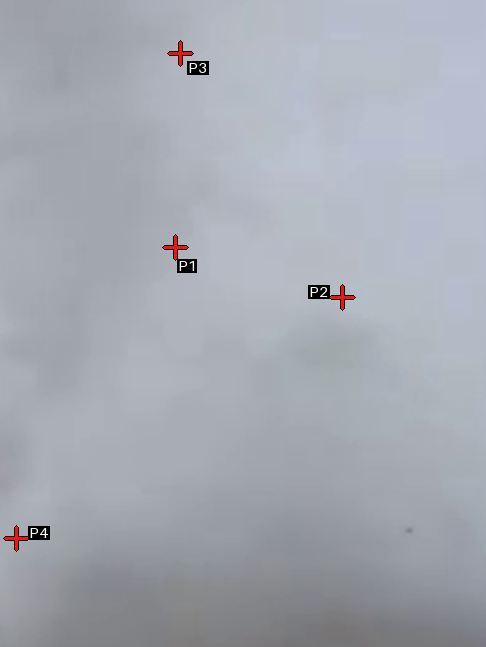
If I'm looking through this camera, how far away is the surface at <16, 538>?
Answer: It's 19.0 cm away.
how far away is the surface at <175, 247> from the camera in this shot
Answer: 19.6 cm, roughly.
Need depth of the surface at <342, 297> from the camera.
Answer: 20.7 cm.
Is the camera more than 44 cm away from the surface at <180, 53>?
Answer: Nope
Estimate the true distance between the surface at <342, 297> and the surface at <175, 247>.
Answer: I'd say 3.3 cm.
